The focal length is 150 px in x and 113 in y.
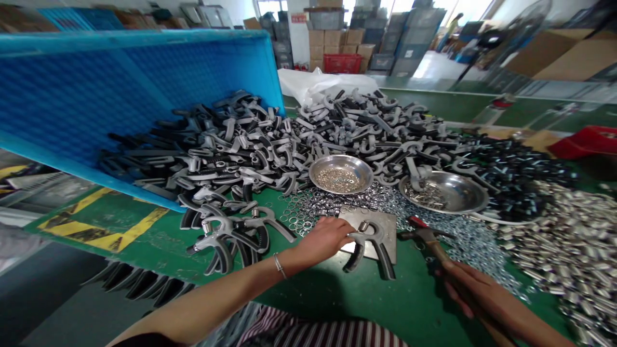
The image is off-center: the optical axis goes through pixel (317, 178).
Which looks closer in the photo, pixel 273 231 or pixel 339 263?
pixel 339 263

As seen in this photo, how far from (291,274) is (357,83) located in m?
1.09

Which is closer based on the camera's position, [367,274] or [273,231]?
[367,274]

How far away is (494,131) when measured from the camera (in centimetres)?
71.1

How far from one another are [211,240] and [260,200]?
17.3cm

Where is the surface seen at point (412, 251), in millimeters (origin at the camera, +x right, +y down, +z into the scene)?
(225, 230, 356)

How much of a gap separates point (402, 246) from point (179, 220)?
590 millimetres

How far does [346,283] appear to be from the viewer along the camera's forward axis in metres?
0.31

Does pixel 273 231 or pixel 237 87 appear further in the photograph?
pixel 237 87

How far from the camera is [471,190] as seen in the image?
1.266ft

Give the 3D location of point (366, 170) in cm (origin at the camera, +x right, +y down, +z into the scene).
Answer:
(14.9, -3.5, 46.2)

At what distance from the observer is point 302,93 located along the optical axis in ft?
2.67

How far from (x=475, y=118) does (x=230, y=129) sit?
3.383 ft

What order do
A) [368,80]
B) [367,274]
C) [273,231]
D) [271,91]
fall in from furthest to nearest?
[368,80] > [271,91] > [273,231] > [367,274]

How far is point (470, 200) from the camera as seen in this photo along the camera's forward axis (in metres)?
0.37

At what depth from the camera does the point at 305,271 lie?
32.8 centimetres

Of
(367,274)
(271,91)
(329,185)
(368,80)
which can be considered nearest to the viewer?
(367,274)

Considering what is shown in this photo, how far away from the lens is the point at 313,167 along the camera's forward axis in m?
0.45

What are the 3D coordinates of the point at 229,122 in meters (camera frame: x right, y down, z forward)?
(-0.279, -0.242, 0.477)

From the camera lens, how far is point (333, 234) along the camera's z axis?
11.57 inches

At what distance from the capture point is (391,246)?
1.150 ft

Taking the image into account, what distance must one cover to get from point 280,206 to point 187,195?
0.835 ft

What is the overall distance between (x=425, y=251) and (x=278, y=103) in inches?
31.48
